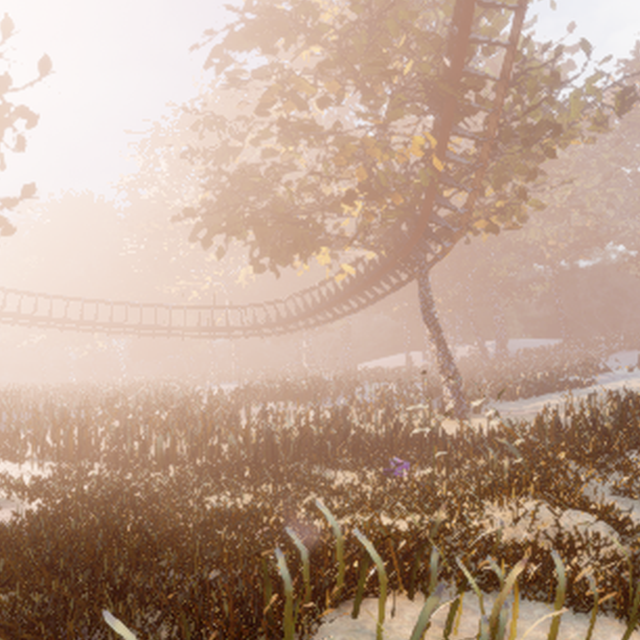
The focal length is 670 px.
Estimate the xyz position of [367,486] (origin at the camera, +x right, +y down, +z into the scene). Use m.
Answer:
(1.04, 3.94, 15.45)

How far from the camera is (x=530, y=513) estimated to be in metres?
10.4

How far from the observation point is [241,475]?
14.6 meters

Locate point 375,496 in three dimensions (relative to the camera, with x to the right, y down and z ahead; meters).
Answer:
(1.01, 3.44, 12.71)

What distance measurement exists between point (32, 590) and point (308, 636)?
11.9 feet

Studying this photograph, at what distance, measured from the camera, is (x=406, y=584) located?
7441mm

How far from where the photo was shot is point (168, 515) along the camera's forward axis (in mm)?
9934

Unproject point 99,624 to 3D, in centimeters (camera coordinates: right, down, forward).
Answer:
(-193, 267, 537)

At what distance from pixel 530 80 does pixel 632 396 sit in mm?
9914

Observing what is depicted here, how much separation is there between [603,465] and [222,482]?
7545 mm

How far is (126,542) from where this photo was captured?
8.02 metres

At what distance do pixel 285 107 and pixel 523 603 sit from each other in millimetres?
17532

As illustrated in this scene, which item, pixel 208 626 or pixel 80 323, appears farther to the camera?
pixel 80 323

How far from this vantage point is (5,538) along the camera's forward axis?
9157 mm

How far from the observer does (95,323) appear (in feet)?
128

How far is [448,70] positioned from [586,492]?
1486 centimetres

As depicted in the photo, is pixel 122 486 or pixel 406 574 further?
pixel 122 486

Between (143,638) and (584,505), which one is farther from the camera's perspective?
(584,505)

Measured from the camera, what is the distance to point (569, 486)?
1222 centimetres

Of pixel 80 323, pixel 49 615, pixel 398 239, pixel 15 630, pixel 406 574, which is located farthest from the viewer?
pixel 80 323

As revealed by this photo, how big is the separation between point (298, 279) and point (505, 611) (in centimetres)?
6567

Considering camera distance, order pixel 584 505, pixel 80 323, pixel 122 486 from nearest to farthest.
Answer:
pixel 584 505, pixel 122 486, pixel 80 323

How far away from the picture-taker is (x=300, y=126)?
23.0 metres
